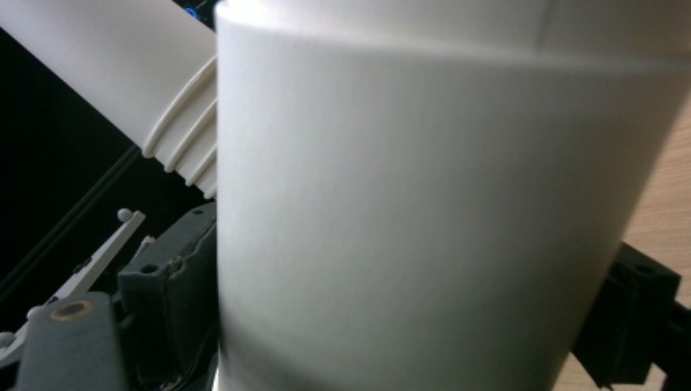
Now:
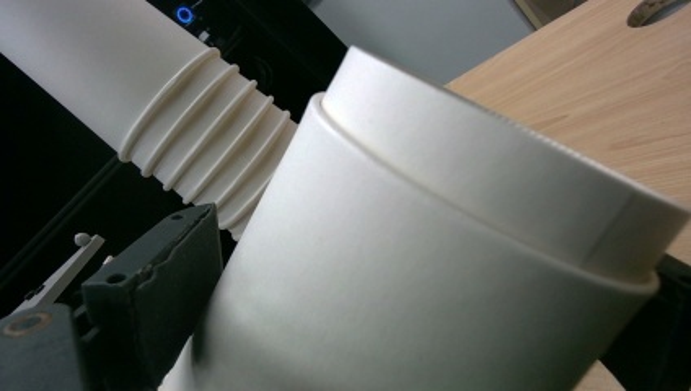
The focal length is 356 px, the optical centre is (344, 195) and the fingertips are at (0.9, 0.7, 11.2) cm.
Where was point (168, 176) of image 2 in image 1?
[191, 172]
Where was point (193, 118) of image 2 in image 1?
[212, 116]
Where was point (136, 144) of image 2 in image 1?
[160, 140]
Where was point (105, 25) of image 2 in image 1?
[127, 24]
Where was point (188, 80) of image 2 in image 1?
[208, 79]
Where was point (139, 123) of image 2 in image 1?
[163, 119]
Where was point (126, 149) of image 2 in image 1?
[150, 145]
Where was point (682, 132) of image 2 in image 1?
out of view
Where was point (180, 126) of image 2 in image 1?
[202, 123]
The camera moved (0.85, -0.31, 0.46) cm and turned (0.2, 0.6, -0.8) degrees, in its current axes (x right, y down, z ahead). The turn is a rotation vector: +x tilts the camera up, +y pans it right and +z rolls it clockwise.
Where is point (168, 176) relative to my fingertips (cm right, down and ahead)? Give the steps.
Match in image 1: (191, 172)
Lens distortion: small
With the camera's turn undone = (191, 172) rotated by (-0.2, -0.6, 0.8) degrees = (187, 171)
Disparity in x = 187 − 168 = 19 px
Pixels from centre = 187 − 344 = -157 px
Depth = (focal length × move right − pixels from centre × move ahead) / disparity = (356 × 0.85 − (-157) × 0.46) / 19 = (302.6 − (-72.22)) / 19 = 374.82 / 19 = 19.7 cm
Right of the camera = (x − centre x) × depth / focal length = (168 − 344) × 19.7 / 356 = -9.7 cm
Down from the camera = (y − centre y) × depth / focal length = (176 − 195) × 19.7 / 356 = -1.1 cm
Offset = (right, down, depth) − fingertips = (-9.7, -1.1, 19.7) − (0.9, 0.7, 11.2) = (-10.6, -1.8, 8.5) cm
Between the fingers? no
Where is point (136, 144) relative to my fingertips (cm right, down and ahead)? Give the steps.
Match in image 1: (160, 140)
Lens distortion: small
With the camera's turn undone = (160, 140) rotated by (-0.2, -0.6, 0.8) degrees = (156, 138)
Disparity in x = 156 − 136 = 20 px
Pixels from centre = 156 − 344 = -188 px
Depth = (focal length × move right − pixels from centre × move ahead) / disparity = (356 × 0.85 − (-188) × 0.46) / 20 = (302.6 − (-86.48)) / 20 = 389.08 / 20 = 19.5 cm
Right of the camera ≈ -11.6 cm
Down from the camera ≈ -2.8 cm
Offset = (right, down, depth) − fingertips = (-11.6, -2.8, 19.5) − (0.9, 0.7, 11.2) = (-12.5, -3.5, 8.3) cm
Between the fingers? no
